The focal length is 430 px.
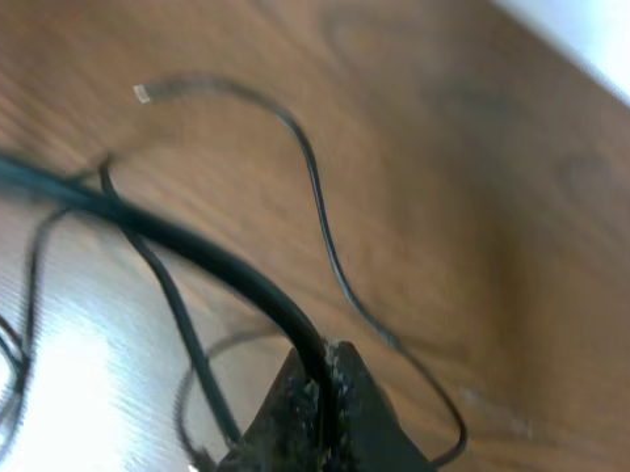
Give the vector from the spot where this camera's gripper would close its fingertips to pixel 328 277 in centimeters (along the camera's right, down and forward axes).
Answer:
(1.1, -0.2, 23.9)

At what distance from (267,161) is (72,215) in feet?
0.469

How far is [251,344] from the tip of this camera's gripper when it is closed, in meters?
0.237

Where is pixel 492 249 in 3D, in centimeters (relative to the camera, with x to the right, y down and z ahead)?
(15.0, 1.2, 36.0)

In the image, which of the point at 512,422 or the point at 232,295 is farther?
the point at 512,422

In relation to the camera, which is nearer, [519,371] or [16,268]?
[16,268]

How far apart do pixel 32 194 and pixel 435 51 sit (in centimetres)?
32.5

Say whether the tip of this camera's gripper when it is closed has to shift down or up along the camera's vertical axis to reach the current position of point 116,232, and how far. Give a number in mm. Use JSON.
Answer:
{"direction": "up", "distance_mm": 37}

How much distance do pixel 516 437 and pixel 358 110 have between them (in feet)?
1.008

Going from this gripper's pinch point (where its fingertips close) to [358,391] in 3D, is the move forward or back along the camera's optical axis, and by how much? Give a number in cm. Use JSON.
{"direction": "back", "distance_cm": 2.3}

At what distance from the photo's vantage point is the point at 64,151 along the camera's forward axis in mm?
297

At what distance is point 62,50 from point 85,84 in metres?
0.028

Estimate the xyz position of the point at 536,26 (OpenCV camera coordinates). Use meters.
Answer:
(0.192, -0.182, 0.367)

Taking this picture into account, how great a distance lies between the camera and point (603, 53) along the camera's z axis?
363 mm

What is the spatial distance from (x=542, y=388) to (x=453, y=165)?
21.0 centimetres

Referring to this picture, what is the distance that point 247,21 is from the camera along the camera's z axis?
32.1 cm

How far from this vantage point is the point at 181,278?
31.3cm

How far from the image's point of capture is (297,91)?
12.92 inches

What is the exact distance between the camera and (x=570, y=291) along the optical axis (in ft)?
1.229

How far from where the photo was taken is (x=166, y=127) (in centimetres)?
31.0

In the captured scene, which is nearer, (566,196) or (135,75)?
(135,75)

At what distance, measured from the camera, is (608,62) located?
368 millimetres

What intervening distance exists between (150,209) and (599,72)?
15.87 inches

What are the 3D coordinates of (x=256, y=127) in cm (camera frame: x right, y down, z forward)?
(-4.4, -8.2, 32.2)

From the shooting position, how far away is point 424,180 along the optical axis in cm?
34.8
